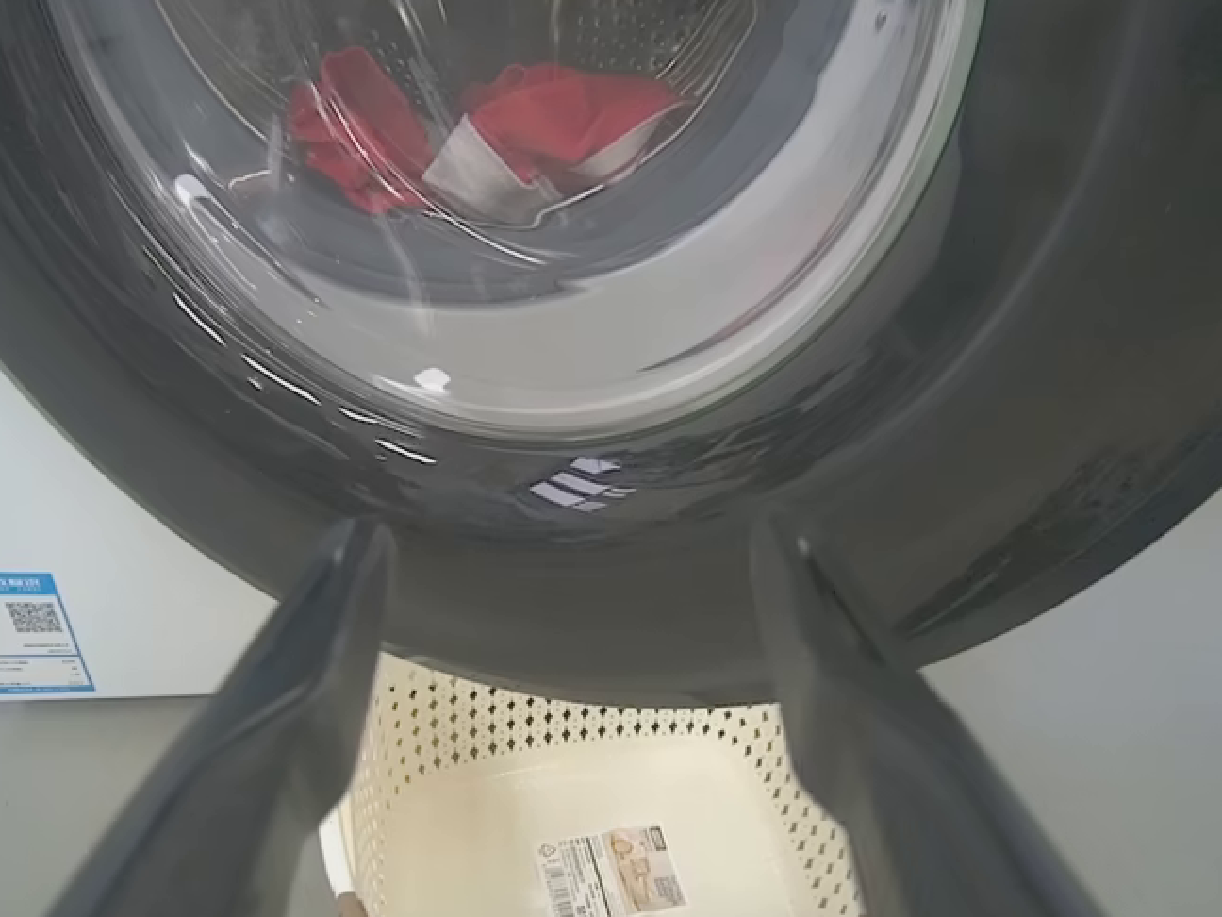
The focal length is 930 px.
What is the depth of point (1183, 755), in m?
0.612
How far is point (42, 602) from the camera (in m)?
0.517
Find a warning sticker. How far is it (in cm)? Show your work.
Location: (610, 872)
Endpoints: (545, 889), (672, 862)
Size in pixels = √((672 − 545)² + (889 − 862)²) = 130 px
True size ≈ 7.4 cm
Distance from the camera = focal length × true size ÷ size in pixels = 930 × 7.4 ÷ 130 = 52.9 cm
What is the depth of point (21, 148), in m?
0.330
